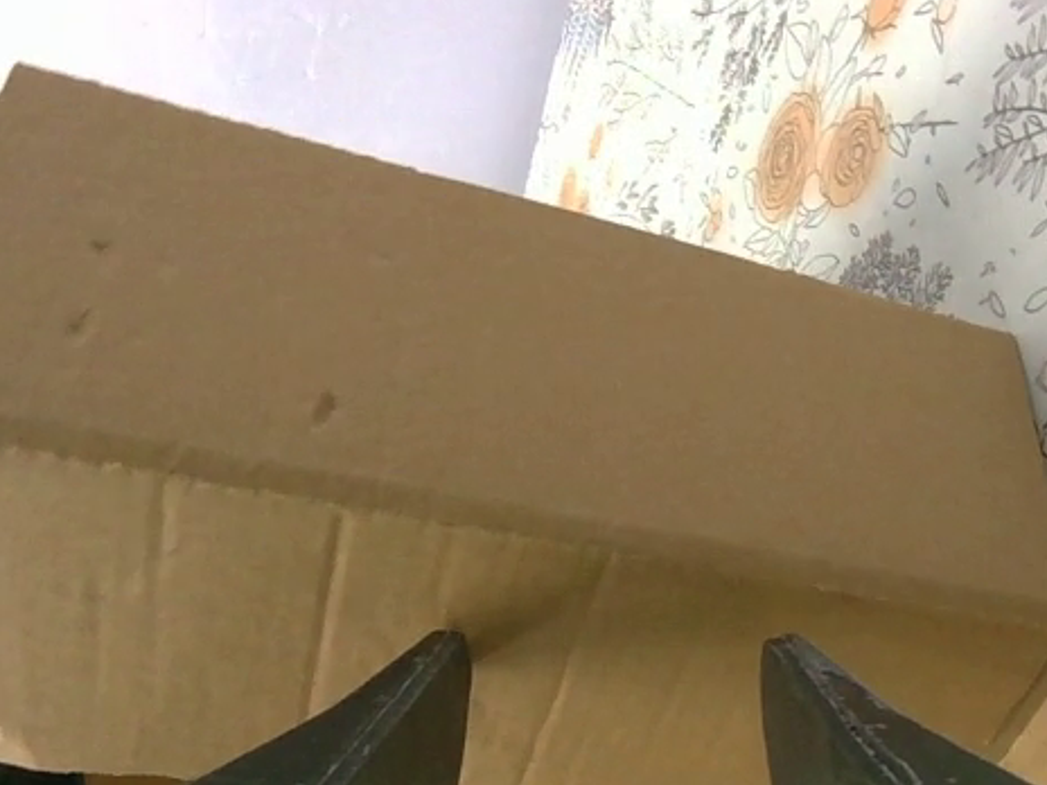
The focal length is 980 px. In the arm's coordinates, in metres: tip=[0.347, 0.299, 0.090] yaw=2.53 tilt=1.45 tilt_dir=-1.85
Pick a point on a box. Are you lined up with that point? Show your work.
Box: at (240, 404)
Spot straight below the gripper: (926, 673)
Error right in the picture ≈ 0.006 m, ignoring height (the point only appears left of the landing spot because of the viewpoint)
Error up in the picture ≈ 0.030 m
Picture right, in the arm's axes = (cos(yaw), sin(yaw)) = (cos(2.53), sin(2.53)) = (-0.819, 0.574)
Picture up, in the arm's axes = (-sin(yaw), cos(yaw)) = (-0.574, -0.819)
Move = error right × picture right + error up × picture up = 0.006 × (-0.819, 0.574) + 0.030 × (-0.574, -0.819) = (-0.022, -0.021) m
Target = tip + move = (0.347, 0.299) + (-0.022, -0.021) = (0.325, 0.278) m
Distance to move = √((-0.022)² + (-0.021)²) = 0.030 m
Lined up (within 0.02 m)? 0.030 ≥ 0.02, so no
